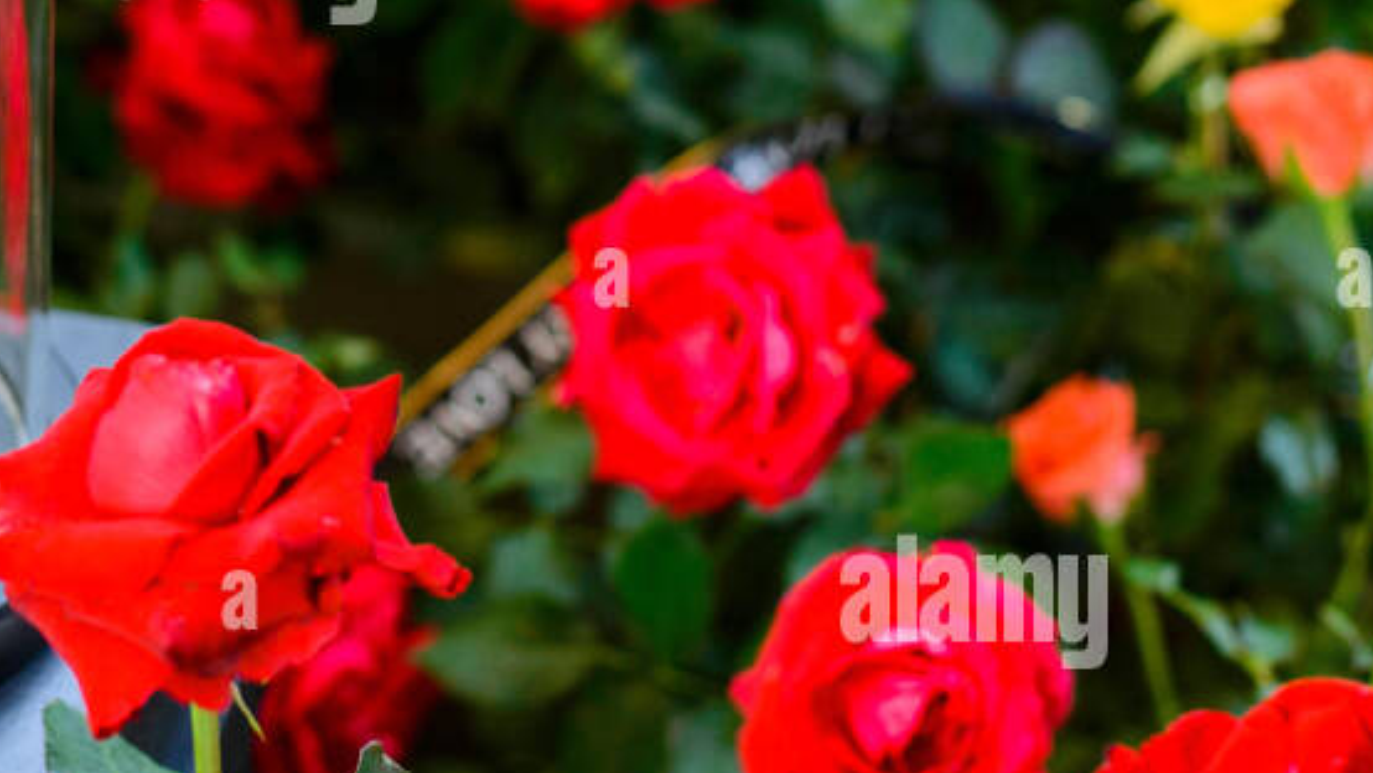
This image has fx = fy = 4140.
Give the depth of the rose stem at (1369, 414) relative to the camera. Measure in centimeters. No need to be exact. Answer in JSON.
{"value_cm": 82}
